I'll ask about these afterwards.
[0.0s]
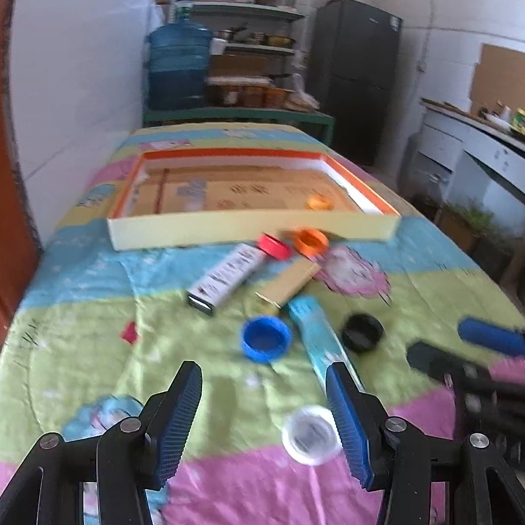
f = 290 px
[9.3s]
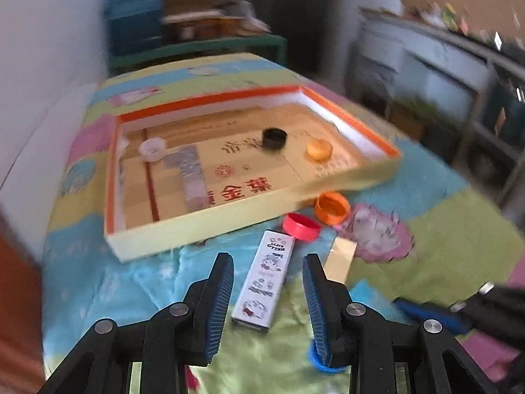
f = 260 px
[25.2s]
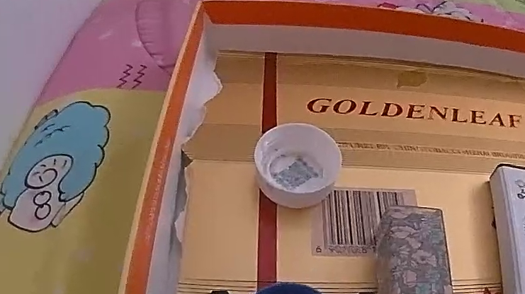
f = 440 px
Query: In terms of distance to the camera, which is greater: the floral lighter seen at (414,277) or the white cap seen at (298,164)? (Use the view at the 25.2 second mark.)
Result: My answer is the white cap.
